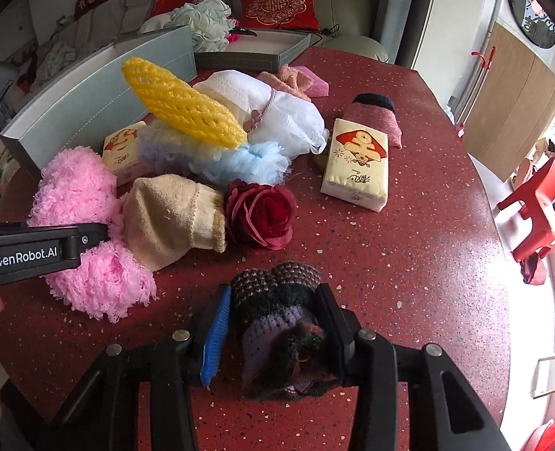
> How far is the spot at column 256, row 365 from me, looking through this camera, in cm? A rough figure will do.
approximately 8 centimeters
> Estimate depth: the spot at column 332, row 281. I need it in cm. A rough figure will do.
approximately 15 centimeters
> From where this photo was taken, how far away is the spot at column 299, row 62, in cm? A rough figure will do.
approximately 35 centimeters
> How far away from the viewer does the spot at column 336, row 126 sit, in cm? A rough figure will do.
approximately 19 centimeters
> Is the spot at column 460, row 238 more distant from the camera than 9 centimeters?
yes
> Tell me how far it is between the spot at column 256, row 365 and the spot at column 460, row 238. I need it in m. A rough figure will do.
approximately 0.21 meters
